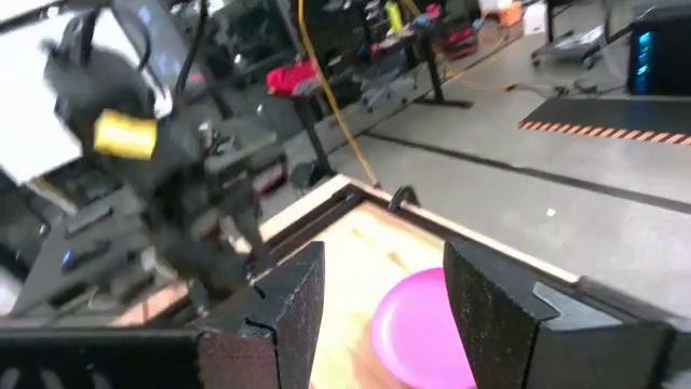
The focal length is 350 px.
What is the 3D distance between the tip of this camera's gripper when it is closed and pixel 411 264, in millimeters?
529

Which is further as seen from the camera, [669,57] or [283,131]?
[283,131]

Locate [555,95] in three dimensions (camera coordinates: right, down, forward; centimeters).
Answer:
(169.2, -82.9, 290.3)

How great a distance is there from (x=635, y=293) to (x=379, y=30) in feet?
7.673

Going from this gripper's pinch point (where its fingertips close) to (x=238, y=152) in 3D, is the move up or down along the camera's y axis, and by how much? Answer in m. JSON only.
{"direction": "up", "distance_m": 0.140}

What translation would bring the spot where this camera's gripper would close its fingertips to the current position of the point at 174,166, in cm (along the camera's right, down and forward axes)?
(-15.5, -4.1, 17.3)

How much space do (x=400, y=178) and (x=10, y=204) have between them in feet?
10.409

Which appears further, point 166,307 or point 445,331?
point 166,307

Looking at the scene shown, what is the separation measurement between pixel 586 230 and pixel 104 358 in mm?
1985

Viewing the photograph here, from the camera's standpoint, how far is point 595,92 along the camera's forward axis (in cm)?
271.4

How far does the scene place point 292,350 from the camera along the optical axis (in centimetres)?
7.0

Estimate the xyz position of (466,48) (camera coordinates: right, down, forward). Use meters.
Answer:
(1.466, -1.886, 4.480)

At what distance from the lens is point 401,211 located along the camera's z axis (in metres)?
0.741

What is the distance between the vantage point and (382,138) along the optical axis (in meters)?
3.346

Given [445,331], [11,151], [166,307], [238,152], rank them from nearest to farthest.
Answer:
[445,331]
[166,307]
[238,152]
[11,151]

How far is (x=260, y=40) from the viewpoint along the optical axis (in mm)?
3425

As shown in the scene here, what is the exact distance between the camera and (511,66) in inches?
148.87

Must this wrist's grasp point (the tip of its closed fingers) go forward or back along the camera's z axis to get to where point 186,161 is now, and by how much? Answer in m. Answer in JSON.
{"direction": "forward", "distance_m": 0.174}

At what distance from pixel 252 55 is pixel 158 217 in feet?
11.582

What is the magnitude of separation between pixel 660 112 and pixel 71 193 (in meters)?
4.303

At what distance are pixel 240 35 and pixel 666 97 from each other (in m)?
3.460

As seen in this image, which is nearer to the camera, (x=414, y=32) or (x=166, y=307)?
(x=166, y=307)

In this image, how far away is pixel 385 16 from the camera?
294.2 centimetres

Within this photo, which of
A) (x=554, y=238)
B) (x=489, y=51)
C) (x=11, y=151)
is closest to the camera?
(x=554, y=238)

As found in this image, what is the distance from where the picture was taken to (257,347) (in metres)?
0.052

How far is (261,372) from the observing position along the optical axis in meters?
0.053

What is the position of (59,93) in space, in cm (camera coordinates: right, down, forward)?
(-21.2, -7.3, 25.1)
